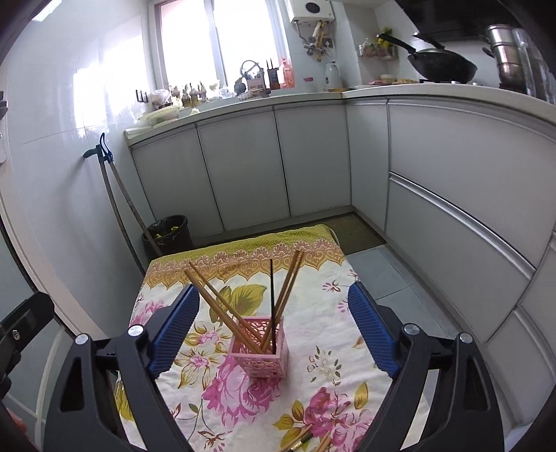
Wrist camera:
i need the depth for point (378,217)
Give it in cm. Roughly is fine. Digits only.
101
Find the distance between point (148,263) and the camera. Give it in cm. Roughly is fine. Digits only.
96
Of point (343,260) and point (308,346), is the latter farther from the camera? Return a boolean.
false
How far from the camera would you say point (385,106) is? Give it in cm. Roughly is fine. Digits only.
68
